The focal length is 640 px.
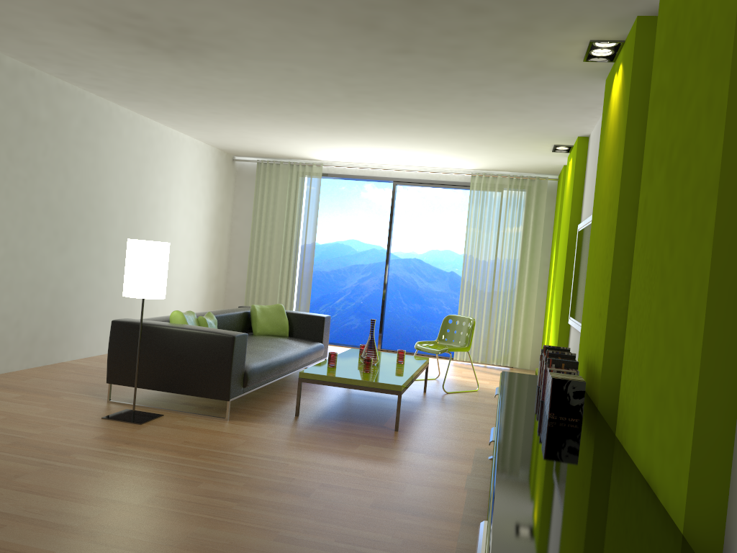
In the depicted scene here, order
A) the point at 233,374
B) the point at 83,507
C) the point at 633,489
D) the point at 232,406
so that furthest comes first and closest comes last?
the point at 232,406 → the point at 233,374 → the point at 83,507 → the point at 633,489

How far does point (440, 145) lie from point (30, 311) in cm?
449

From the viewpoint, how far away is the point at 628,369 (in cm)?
265

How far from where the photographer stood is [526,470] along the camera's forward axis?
2.15 m

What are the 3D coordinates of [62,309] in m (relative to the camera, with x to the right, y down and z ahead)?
(-2.94, 0.31, 6.12)

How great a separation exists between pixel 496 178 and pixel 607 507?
23.4 feet

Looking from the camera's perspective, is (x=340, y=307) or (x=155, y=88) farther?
(x=340, y=307)

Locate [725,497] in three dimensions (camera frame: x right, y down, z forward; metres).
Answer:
(0.95, 0.59, 1.69)

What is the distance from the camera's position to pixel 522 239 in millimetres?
8545

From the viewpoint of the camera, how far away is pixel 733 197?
169 centimetres

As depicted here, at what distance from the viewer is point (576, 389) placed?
296 centimetres

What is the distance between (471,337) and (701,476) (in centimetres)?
501

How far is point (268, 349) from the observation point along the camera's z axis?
5787 mm

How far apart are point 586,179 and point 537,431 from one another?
389cm

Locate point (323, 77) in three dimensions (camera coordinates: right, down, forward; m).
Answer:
(-0.35, -1.55, 4.96)

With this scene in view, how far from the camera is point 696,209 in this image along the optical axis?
1.89 m

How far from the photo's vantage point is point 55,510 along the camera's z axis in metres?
2.85

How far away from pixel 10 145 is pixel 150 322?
204 cm

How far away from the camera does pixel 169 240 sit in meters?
7.92

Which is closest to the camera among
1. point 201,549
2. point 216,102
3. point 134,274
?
point 201,549

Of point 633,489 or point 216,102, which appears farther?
point 216,102

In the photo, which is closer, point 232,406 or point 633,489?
point 633,489

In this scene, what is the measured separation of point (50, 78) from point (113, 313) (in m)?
2.50
